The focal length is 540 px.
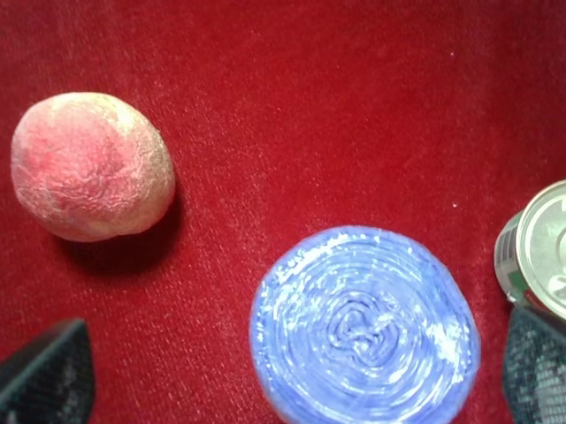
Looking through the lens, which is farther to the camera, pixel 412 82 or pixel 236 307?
pixel 412 82

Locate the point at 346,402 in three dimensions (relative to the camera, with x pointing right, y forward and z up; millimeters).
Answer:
(16, 144, -50)

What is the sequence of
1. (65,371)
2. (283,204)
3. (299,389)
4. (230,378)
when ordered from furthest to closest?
(283,204), (230,378), (299,389), (65,371)

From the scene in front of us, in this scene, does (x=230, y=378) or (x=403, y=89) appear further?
(x=403, y=89)

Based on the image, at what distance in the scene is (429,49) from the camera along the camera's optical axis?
0.988 ft

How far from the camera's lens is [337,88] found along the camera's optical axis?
0.29 metres

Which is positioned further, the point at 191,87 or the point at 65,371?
the point at 191,87

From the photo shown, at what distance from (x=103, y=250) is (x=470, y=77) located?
0.21 metres

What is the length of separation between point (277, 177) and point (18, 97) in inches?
5.83

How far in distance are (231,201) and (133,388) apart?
10.1cm

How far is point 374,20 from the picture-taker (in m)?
0.31

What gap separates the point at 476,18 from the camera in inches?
12.07

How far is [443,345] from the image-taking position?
14.6cm

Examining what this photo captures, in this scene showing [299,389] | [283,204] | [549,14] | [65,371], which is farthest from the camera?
[549,14]

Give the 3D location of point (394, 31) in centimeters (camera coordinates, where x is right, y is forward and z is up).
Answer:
(6.2, 30.5, 10.2)

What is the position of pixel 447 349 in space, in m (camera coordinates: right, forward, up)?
(0.044, 0.146, -0.037)

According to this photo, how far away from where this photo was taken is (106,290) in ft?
0.87

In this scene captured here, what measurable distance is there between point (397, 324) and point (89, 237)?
15.2 centimetres

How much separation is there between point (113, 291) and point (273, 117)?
121mm

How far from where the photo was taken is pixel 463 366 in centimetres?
14.5

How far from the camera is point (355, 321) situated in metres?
0.15

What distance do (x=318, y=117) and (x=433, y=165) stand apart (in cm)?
6.6

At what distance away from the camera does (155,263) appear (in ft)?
0.89
